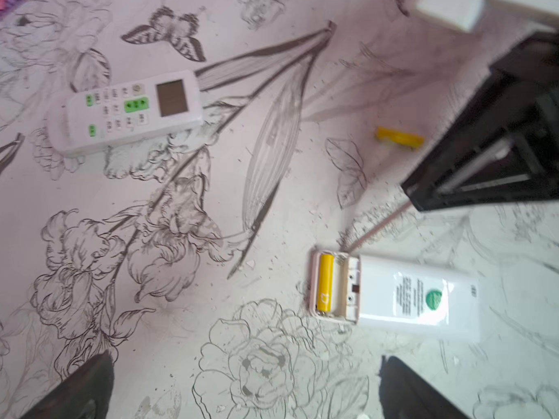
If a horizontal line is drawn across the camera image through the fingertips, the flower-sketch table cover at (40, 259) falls above it.
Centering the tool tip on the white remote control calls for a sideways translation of 11.6 cm left.
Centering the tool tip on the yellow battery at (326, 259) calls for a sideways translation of 7.1 cm right.
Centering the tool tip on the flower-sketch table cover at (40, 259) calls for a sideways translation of 18.1 cm left.
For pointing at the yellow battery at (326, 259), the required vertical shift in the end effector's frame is down.
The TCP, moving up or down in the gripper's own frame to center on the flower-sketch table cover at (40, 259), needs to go 5.7 cm down.
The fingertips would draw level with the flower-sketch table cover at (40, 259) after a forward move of 14.8 cm.
